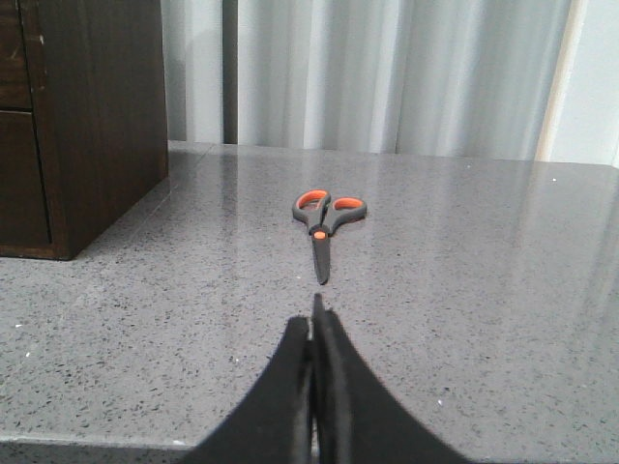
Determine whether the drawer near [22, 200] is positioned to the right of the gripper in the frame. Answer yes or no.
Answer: No.
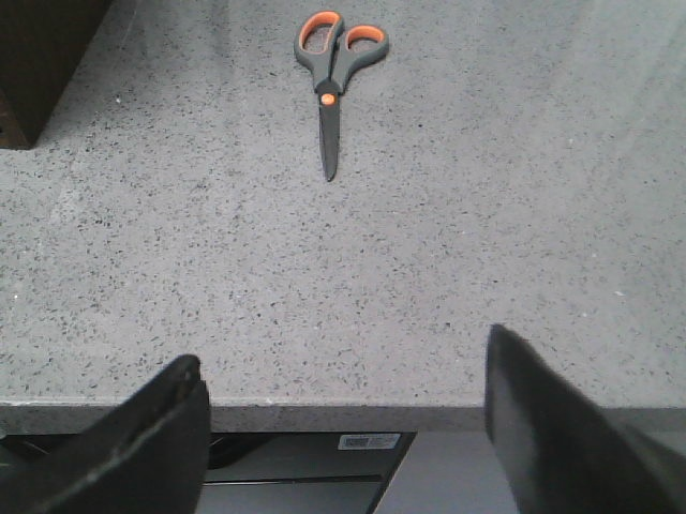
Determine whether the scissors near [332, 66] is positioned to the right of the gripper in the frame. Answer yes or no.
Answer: No.
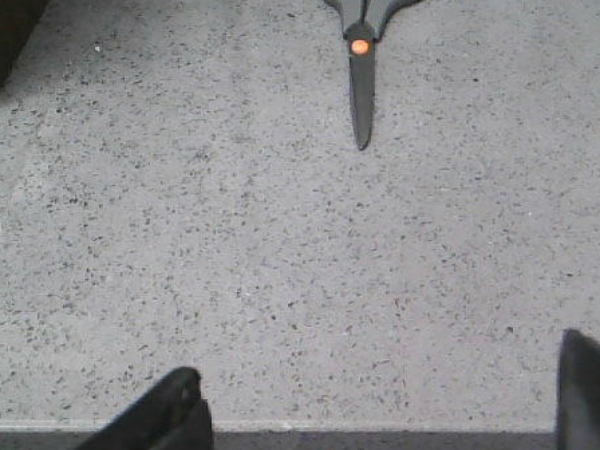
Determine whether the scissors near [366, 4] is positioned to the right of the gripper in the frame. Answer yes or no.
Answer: No.
